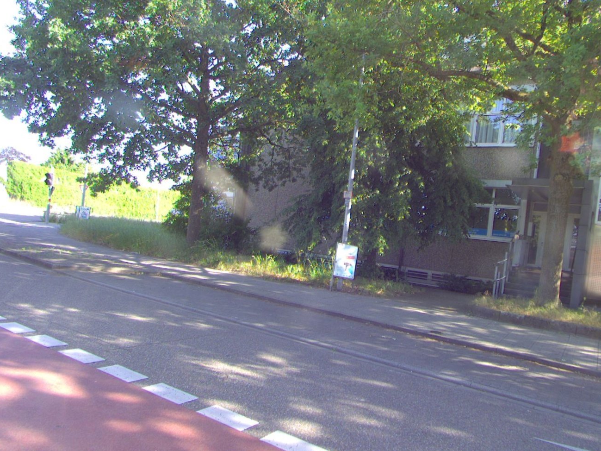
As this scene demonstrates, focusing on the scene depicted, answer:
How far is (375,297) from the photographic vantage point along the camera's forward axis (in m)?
11.8

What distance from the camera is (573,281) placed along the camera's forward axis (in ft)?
48.2

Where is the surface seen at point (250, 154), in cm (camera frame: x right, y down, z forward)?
(-225, -313, 2145)

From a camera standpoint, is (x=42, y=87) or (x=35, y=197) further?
(x=35, y=197)

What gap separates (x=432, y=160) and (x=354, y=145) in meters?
3.54

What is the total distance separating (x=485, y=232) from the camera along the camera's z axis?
18704 millimetres

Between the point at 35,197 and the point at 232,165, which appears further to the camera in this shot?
the point at 35,197

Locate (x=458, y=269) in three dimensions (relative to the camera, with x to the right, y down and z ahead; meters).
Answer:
(6.75, 1.78, 19.03)

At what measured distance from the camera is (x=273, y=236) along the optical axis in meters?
18.0

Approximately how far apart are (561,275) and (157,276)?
9819mm

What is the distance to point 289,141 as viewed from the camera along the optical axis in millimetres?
20245

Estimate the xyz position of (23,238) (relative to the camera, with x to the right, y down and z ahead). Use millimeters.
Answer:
(-10157, 480, 17435)

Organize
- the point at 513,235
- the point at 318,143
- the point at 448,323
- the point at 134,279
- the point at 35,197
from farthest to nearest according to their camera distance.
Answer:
the point at 35,197 → the point at 513,235 → the point at 318,143 → the point at 134,279 → the point at 448,323

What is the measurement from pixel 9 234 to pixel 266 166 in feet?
35.4

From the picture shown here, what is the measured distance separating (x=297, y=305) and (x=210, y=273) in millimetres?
4172

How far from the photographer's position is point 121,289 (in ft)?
32.3

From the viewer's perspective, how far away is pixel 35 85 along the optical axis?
13.3 meters

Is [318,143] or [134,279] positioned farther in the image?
[318,143]

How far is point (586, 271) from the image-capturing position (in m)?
16.0

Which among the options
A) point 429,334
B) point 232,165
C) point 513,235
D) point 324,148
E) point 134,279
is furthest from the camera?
point 232,165

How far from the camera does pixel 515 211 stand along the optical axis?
21147mm

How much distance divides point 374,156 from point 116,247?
9.79 metres

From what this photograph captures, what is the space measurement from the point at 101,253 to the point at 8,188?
56.8 meters
